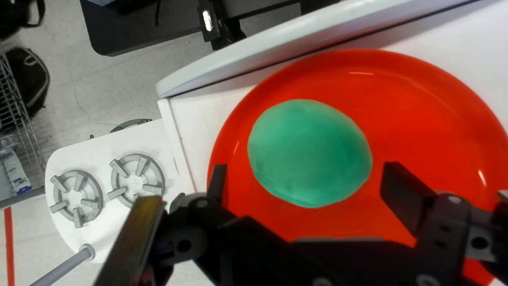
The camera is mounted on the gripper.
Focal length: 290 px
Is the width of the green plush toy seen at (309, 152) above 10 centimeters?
no
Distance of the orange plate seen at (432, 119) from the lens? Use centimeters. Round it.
18 centimeters
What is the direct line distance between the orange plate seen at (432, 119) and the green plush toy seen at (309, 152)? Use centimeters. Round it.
9 centimeters
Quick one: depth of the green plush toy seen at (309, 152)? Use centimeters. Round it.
15 centimeters
